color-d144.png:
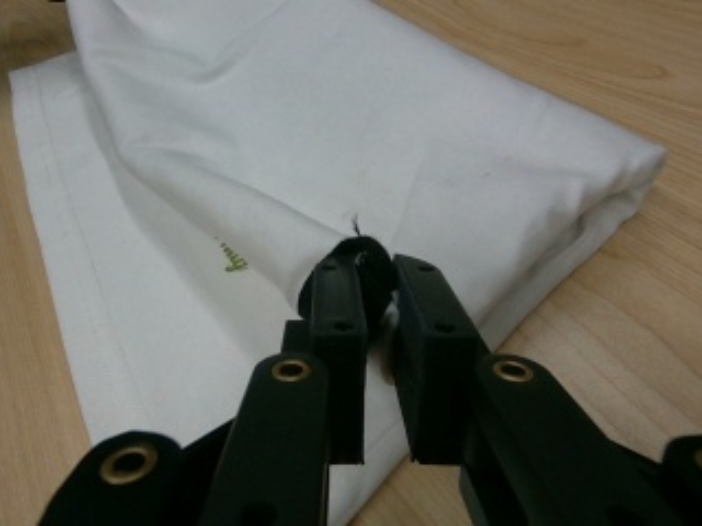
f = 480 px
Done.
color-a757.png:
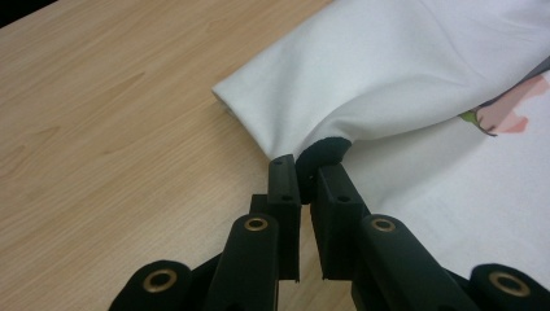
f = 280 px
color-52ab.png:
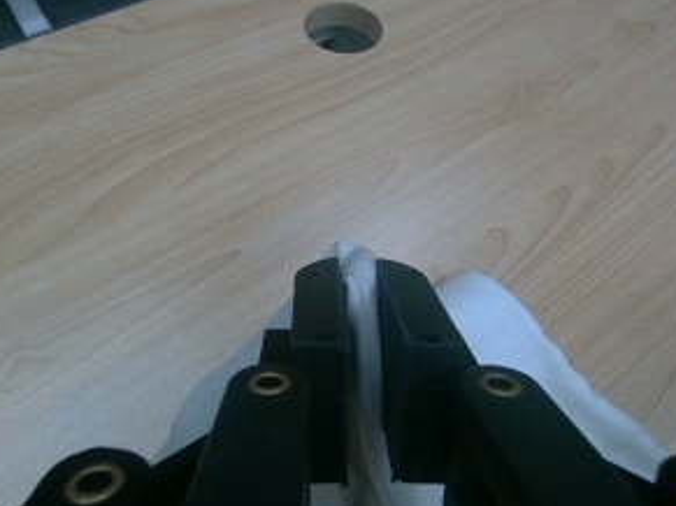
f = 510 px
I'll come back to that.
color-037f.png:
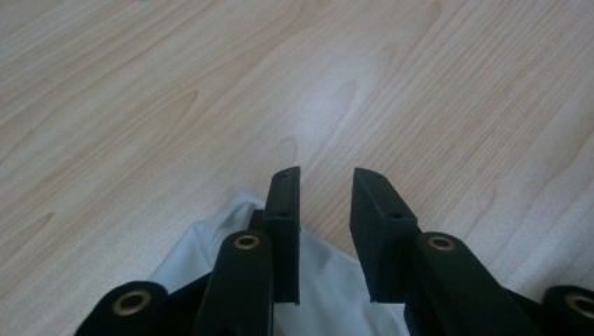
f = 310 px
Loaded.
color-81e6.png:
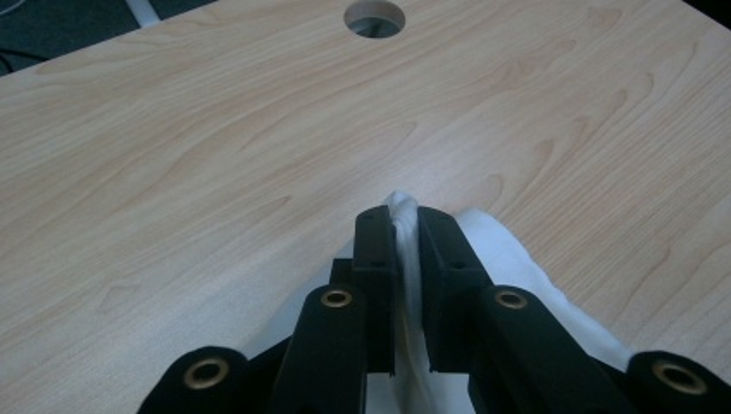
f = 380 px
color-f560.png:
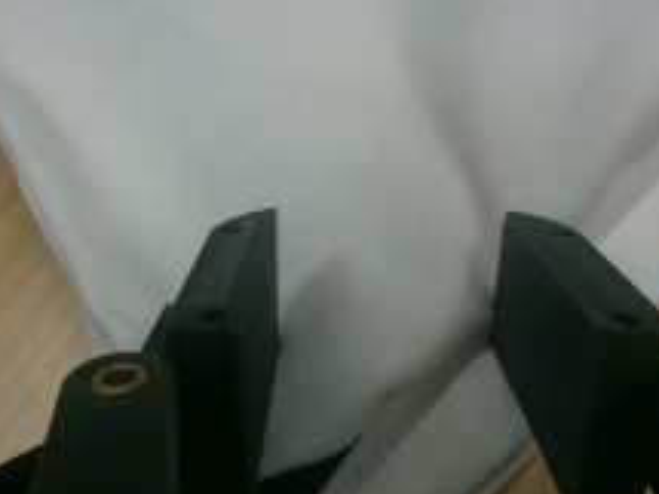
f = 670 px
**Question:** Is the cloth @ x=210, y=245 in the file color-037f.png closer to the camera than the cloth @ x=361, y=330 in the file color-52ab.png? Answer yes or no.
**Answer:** No.

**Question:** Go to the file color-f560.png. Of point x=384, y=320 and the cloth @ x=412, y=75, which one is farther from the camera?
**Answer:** The cloth @ x=412, y=75.

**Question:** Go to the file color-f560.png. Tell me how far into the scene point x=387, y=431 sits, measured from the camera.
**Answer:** Roughly 9.3 centimetres.

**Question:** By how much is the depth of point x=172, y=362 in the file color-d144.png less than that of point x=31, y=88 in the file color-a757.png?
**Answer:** 7.2 centimetres.

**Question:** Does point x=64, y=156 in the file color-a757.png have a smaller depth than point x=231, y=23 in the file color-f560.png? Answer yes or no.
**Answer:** No.

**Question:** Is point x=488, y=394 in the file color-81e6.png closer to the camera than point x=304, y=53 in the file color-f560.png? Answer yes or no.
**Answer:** Yes.

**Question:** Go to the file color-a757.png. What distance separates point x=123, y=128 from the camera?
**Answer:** Roughly 19.2 centimetres.

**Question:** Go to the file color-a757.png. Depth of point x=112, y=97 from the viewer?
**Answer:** Roughly 21.1 centimetres.

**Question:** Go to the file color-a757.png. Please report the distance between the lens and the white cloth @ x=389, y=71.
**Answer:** Roughly 14.4 centimetres.

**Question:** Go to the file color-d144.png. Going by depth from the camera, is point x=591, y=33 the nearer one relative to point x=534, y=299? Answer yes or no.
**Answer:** No.

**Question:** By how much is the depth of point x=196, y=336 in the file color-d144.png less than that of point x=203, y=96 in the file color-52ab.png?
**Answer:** 11.6 centimetres.

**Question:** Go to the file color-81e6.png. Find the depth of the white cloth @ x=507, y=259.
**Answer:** Roughly 20.1 centimetres.

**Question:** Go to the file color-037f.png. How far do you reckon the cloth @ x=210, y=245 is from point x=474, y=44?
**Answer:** Roughly 18.8 centimetres.

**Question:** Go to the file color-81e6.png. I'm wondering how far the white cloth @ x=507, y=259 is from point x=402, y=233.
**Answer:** Roughly 12.6 centimetres.

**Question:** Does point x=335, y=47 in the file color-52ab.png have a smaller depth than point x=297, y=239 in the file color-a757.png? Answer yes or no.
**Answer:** No.

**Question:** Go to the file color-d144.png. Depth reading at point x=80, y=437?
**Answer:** Roughly 14.9 centimetres.

